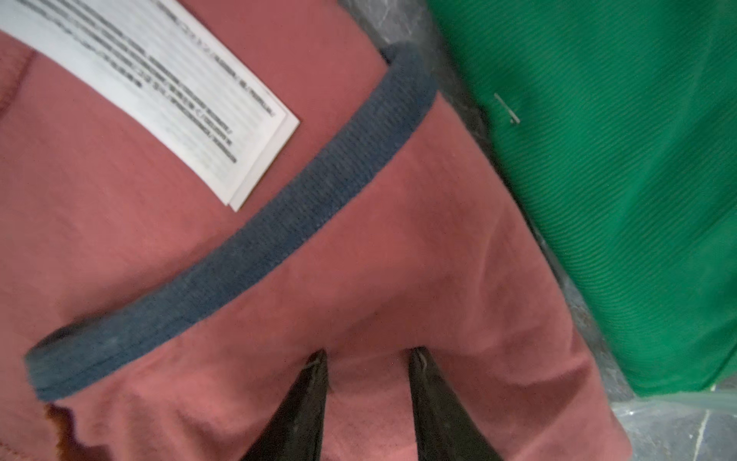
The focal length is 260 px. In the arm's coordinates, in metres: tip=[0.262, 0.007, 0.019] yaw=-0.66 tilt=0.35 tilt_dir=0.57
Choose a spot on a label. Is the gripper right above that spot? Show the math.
Label: at (136, 48)
Where the gripper would land: (367, 370)
Offset right in the picture ≈ -0.063 m
Offset up in the picture ≈ 0.097 m
Picture right, in the arm's axes = (cos(yaw), sin(yaw)) = (cos(-0.66), sin(-0.66)) = (0.790, -0.613)
Picture up, in the arm's axes = (-sin(yaw), cos(yaw)) = (0.613, 0.790)
Move = offset right × picture right + offset up × picture up = -0.063 × (0.790, -0.613) + 0.097 × (0.613, 0.790) = (0.010, 0.115) m
Target = tip + move = (0.262, 0.007) + (0.010, 0.115) = (0.272, 0.122) m
Length of the move = √(0.010² + 0.115²) = 0.115 m
Lined up (within 0.02 m)? 0.115 ≥ 0.02, so no
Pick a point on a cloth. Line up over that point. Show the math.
Cloth: at (615, 77)
Where the gripper would land: (367, 370)
Offset right in the picture ≈ 0.083 m
Offset up in the picture ≈ 0.097 m
Picture right, in the arm's axes = (cos(yaw), sin(yaw)) = (cos(-0.66), sin(-0.66)) = (0.790, -0.613)
Picture up, in the arm's axes = (-sin(yaw), cos(yaw)) = (0.613, 0.790)
Move = offset right × picture right + offset up × picture up = 0.083 × (0.790, -0.613) + 0.097 × (0.613, 0.790) = (0.125, 0.026) m
Target = tip + move = (0.262, 0.007) + (0.125, 0.026) = (0.387, 0.033) m
Length of the move = √(0.125² + 0.026²) = 0.128 m
Already lined up (within 0.02 m)? 0.128 ≥ 0.02, so no
